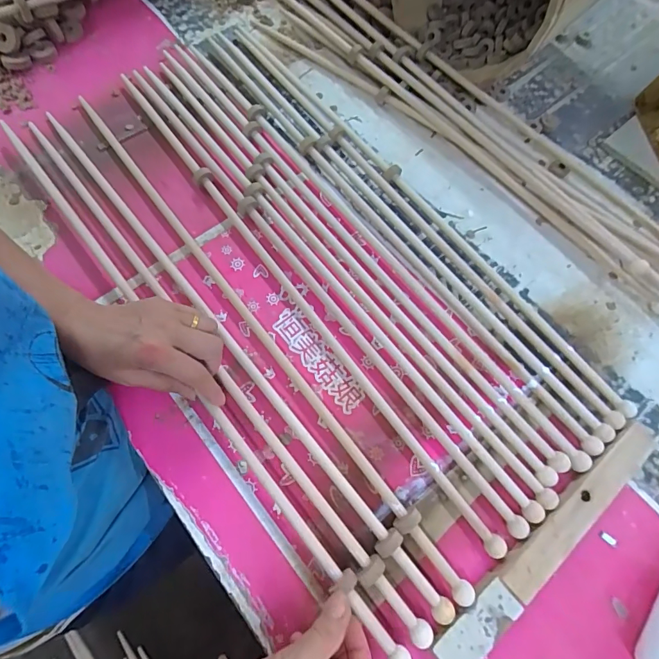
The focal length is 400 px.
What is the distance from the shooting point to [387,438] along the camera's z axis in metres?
0.414

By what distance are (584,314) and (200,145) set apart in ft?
1.674

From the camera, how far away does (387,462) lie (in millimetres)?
407

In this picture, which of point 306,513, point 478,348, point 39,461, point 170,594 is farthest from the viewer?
point 170,594

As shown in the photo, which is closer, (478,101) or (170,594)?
(478,101)

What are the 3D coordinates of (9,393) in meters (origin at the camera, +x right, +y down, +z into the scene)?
(-0.202, 0.040, 0.238)

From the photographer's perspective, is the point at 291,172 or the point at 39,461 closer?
the point at 39,461

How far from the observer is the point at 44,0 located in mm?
506

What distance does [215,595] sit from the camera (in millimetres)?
786

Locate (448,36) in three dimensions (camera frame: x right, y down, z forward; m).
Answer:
(0.170, -0.425, 0.566)

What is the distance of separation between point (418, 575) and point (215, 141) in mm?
525

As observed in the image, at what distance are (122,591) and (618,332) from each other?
90.9cm

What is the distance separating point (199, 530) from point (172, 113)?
0.500 m

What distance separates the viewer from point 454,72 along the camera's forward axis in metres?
0.557

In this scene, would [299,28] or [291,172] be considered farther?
[299,28]

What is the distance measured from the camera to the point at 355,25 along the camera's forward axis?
572 mm

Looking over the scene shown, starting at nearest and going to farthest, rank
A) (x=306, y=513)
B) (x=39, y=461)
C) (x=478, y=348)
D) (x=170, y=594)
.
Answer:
(x=39, y=461), (x=306, y=513), (x=478, y=348), (x=170, y=594)

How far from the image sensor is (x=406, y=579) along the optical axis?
376 millimetres

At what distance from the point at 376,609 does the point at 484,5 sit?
2.505 feet

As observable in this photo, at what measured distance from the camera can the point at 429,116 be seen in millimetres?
543

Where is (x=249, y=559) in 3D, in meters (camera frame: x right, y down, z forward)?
(-0.073, 0.205, 0.368)

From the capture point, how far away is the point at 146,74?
1.688 feet

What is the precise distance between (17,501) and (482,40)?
726mm
